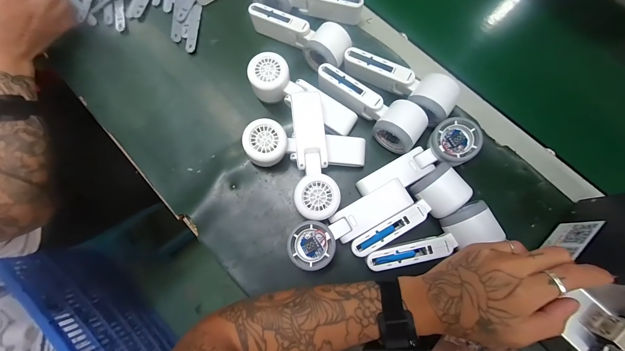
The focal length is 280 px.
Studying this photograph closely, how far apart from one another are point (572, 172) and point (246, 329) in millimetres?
468

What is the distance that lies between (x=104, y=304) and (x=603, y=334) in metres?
1.131

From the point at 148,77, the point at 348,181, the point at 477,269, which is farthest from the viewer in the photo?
the point at 148,77

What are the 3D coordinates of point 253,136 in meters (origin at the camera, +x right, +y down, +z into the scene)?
(-0.076, -0.050, 0.359)

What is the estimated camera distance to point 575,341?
0.909ft

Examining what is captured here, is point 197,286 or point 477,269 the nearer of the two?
point 477,269

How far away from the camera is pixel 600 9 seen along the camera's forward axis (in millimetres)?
501

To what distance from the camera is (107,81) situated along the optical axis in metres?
0.441

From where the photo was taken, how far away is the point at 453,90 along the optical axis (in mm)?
373

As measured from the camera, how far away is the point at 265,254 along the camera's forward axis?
376mm

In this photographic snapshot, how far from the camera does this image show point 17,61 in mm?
392

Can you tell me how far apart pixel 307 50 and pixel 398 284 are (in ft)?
1.112

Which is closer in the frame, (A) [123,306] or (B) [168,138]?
(B) [168,138]

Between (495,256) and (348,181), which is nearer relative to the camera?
(495,256)

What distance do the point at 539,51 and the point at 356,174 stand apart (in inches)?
25.85

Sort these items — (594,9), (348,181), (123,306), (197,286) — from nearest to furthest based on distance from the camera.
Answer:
(348,181) → (594,9) → (123,306) → (197,286)

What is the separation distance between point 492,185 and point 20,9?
68.6cm

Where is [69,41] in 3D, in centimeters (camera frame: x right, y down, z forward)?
(-39.4, -21.7, 45.3)

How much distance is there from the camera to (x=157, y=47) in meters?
0.460

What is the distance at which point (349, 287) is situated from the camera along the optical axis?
314mm

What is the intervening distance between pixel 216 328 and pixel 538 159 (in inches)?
18.34

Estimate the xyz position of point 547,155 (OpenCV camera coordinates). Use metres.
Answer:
(0.333, -0.029, 0.395)

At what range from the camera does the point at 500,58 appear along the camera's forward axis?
32.05 inches
